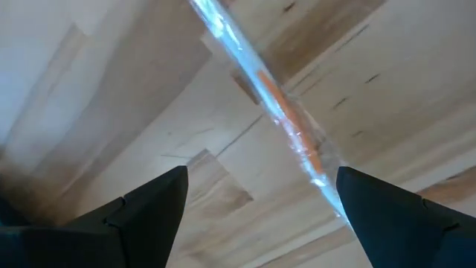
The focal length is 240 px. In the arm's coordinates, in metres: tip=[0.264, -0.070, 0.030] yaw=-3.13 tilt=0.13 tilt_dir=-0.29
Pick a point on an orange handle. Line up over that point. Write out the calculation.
Orange handle: pixel (295, 120)
Where the gripper would land: (263, 157)
Offset right in the picture ≈ 0.015 m
Offset up in the picture ≈ 0.023 m
Picture right, in the arm's axes = (cos(yaw), sin(yaw)) = (cos(-3.13), sin(-3.13)) = (-1.000, -0.012)
Picture up, in the arm's axes = (-sin(yaw), cos(yaw)) = (0.012, -1.000)
Move = offset right * picture right + offset up * picture up = 0.015 * (-1.000, -0.012) + 0.023 * (0.012, -1.000) = (-0.015, -0.023) m
Goal = tip + move = (0.264, -0.070) + (-0.015, -0.023) = (0.249, -0.093) m
Distance to move = sqrt((-0.015)^2 + (-0.023)^2) = 0.027 m
Lined up before moving (within 0.02 m)? 0.027 >= 0.02, so no
